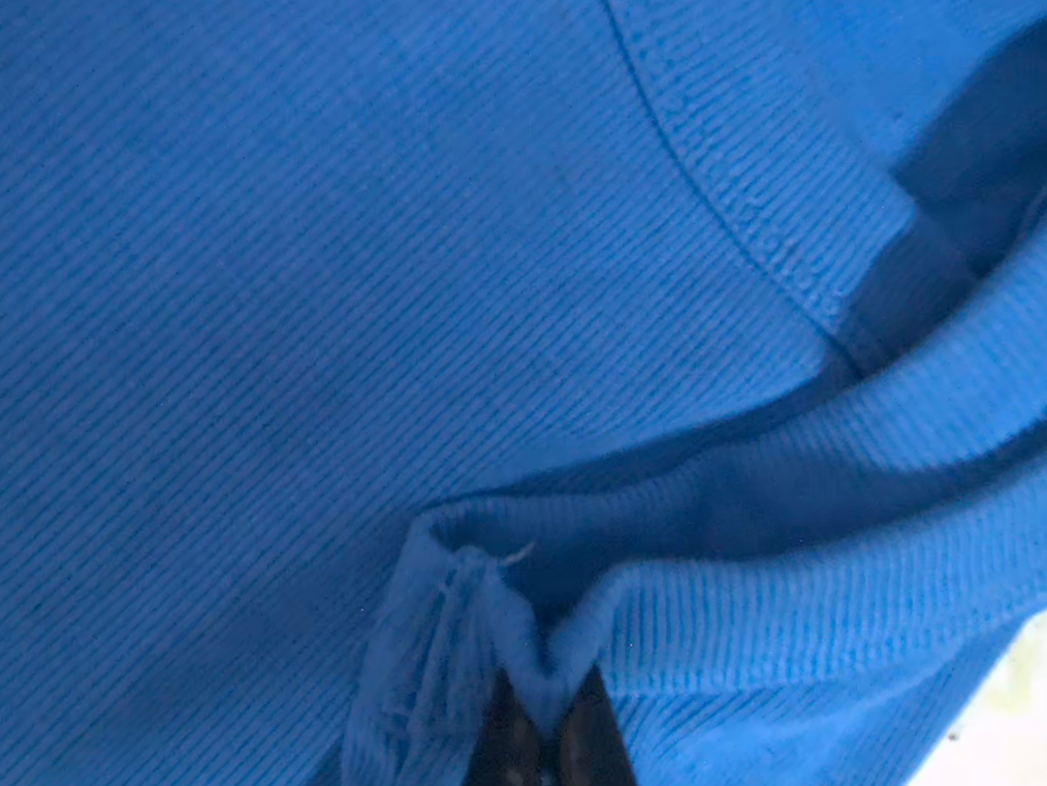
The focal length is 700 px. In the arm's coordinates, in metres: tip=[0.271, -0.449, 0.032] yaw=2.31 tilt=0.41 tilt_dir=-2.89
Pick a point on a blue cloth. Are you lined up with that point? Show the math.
Blue cloth: pixel (380, 206)
Where the gripper would land: (539, 687)
Error right in the picture ≈ -0.020 m
Error up in the picture ≈ 0.063 m
Picture right, in the arm's axes = (cos(yaw), sin(yaw)) = (cos(2.31), sin(2.31)) = (-0.674, 0.739)
Picture up, in the arm's axes = (-sin(yaw), cos(yaw)) = (-0.739, -0.674)
Move = error right × picture right + error up × picture up = -0.020 × (-0.674, 0.739) + 0.063 × (-0.739, -0.674) = (-0.033, -0.057) m
Target = tip + move = (0.271, -0.449) + (-0.033, -0.057) = (0.238, -0.506) m
Length of the move = √((-0.033)² + (-0.057)²) = 0.066 m
Lined up (within 0.02 m)? 0.066 ≥ 0.02, so no
